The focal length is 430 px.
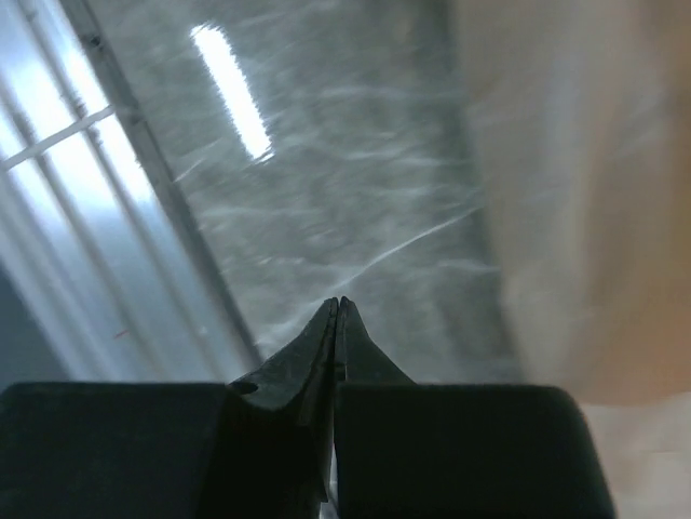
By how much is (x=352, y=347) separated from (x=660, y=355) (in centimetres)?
18.5

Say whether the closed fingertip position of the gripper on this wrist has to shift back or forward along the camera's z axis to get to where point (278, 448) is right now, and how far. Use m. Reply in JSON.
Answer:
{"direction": "back", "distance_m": 0.098}

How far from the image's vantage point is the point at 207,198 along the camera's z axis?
0.206 meters

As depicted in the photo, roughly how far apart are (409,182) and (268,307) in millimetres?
95

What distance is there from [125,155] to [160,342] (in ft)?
0.316

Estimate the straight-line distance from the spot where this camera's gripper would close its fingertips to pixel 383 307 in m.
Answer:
0.070

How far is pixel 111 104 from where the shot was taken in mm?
196

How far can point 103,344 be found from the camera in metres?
0.224

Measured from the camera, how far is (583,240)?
0.650ft

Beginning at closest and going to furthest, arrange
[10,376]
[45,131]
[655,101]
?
[655,101] → [45,131] → [10,376]

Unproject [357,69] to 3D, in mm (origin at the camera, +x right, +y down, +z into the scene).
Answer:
(2, -85, 191)

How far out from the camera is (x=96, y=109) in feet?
0.645

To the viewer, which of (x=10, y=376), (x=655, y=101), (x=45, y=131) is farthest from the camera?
(x=10, y=376)

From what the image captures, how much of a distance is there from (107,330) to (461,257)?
0.188m

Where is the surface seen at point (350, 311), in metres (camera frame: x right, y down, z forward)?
(-0.001, 0.017, 0.130)

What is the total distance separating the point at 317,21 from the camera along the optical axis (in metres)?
0.186

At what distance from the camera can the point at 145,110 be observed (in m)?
0.198

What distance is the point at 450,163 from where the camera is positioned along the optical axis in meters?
0.199

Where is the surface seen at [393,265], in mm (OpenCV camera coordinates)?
(19, 4, 211)

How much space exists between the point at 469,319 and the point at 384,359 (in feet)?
0.439

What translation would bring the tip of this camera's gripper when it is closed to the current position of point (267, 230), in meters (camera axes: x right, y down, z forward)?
(-0.037, -0.032, 0.060)

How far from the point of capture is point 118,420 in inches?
1.26

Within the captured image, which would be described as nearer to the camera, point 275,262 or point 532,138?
point 532,138

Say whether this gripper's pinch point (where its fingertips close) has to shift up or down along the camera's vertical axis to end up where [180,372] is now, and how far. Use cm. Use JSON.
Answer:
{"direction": "down", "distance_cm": 4.3}

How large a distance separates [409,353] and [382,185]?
0.287 feet

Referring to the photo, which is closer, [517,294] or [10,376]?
[517,294]

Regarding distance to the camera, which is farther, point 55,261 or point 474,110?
point 55,261
